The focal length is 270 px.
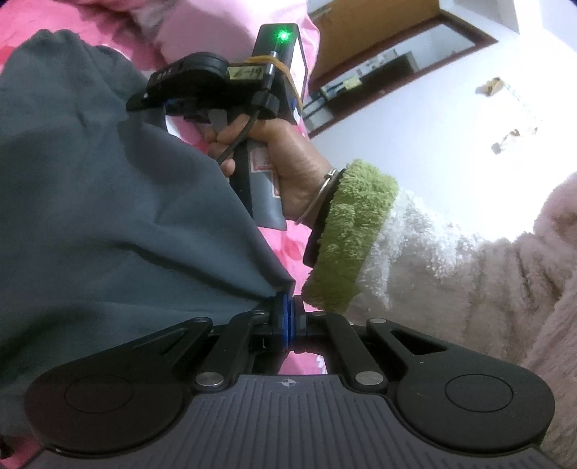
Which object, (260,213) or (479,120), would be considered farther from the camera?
(479,120)

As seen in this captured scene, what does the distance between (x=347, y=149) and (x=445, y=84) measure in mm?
817

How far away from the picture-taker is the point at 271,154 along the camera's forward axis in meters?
0.227

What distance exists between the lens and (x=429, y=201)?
1.281 metres

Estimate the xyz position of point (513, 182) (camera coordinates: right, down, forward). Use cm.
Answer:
(113.0, -27.4, 99.7)

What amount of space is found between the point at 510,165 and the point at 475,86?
49.4 cm

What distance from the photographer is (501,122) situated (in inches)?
41.49

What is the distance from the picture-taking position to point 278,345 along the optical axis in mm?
99

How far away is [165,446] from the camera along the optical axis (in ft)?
0.119

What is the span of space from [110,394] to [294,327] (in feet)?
0.250

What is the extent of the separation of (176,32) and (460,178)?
55.47 inches

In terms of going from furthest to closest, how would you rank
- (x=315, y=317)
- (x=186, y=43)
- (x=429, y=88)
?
(x=429, y=88) > (x=186, y=43) > (x=315, y=317)

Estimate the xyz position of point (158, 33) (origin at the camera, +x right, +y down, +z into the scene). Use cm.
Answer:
(-19.7, -30.3, 27.9)

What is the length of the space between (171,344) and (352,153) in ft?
5.838

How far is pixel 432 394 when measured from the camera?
50 millimetres

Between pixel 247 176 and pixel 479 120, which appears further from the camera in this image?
pixel 479 120

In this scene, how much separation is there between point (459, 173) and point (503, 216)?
341 millimetres

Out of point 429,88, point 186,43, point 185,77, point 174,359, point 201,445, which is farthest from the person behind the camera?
point 429,88

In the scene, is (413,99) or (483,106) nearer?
(483,106)

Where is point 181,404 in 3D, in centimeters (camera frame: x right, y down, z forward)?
(-2.4, 3.7, 4.8)

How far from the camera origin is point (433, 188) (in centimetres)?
128.5

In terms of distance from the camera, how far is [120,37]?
0.292 m

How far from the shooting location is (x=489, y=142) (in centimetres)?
112.5
